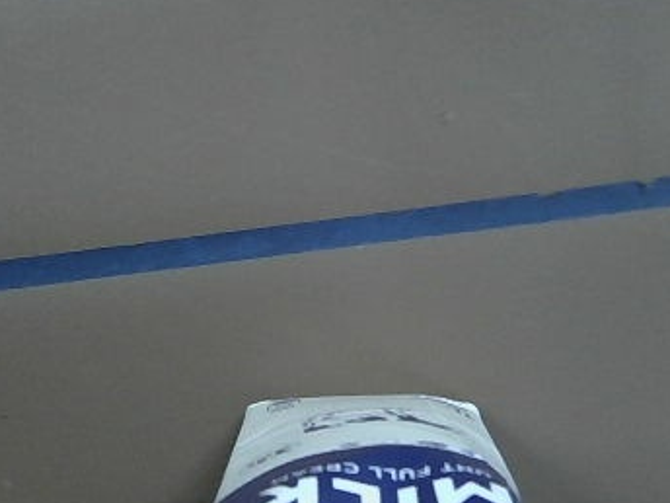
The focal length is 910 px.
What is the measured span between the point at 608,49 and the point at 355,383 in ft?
0.439

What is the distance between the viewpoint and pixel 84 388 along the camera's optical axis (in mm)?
297

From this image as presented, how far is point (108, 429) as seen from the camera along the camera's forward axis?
297 mm

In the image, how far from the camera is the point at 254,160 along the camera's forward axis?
0.963ft

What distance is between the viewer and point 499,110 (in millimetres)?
291

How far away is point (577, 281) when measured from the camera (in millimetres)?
292

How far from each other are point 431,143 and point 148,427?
0.428 ft

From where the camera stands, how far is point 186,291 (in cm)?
29.5

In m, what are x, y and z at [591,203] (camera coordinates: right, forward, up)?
(0.082, 0.291, 0.015)

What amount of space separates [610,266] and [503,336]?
0.134ft

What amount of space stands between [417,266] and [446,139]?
0.042 m

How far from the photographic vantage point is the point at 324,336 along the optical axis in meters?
0.294

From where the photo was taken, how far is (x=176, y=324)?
0.969 feet

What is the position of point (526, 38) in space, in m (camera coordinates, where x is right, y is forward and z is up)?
(0.061, 0.290, 0.068)

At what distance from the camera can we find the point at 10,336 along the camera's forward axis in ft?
0.974

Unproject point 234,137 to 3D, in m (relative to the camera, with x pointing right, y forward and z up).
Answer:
(-0.033, 0.293, 0.037)

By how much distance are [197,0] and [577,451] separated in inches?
7.48

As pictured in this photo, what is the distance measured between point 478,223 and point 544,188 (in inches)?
0.94
